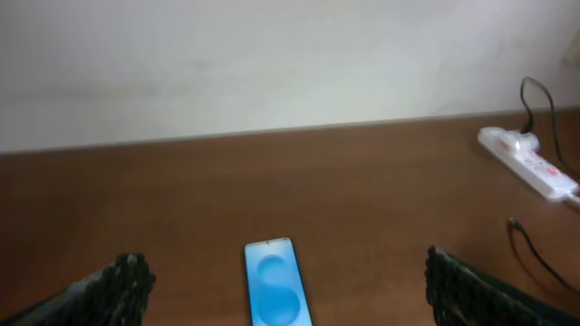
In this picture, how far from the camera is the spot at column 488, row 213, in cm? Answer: 51.5 cm
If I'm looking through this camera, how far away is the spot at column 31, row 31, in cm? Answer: 50.4 cm
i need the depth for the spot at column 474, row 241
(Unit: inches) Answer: 18.5 in
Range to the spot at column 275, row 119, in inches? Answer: 27.3 in
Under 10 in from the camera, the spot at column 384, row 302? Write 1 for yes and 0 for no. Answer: 0
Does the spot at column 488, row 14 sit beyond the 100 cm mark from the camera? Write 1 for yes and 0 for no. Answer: 0
